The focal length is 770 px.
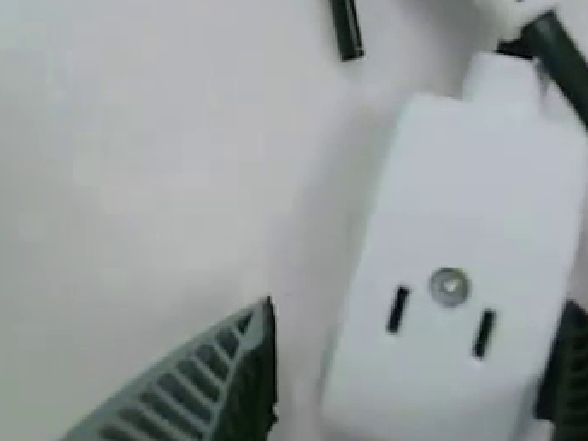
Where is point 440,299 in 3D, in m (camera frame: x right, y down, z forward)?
(0.020, 0.011, 0.104)

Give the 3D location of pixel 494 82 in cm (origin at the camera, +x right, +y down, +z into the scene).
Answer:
(2.7, -1.9, 10.4)

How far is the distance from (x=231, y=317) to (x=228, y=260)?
0.041 feet

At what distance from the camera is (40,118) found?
0.136m

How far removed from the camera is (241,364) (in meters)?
0.110

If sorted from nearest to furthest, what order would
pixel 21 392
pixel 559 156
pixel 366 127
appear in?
pixel 559 156
pixel 366 127
pixel 21 392

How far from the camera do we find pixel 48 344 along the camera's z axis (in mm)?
141

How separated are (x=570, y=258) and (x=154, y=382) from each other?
0.057 meters

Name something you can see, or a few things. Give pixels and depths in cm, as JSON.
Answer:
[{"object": "socket", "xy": [457, 238], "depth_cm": 10.2}]

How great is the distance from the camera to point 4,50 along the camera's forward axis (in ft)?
0.448

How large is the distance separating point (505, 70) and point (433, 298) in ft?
0.106

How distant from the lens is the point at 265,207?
128 mm

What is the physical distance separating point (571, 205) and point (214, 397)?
54 millimetres

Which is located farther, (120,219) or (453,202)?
(120,219)

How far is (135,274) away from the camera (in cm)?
13.5

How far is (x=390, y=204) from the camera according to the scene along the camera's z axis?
0.105 meters

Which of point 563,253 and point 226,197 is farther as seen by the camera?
point 226,197

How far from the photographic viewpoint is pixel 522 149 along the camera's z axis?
0.325 feet
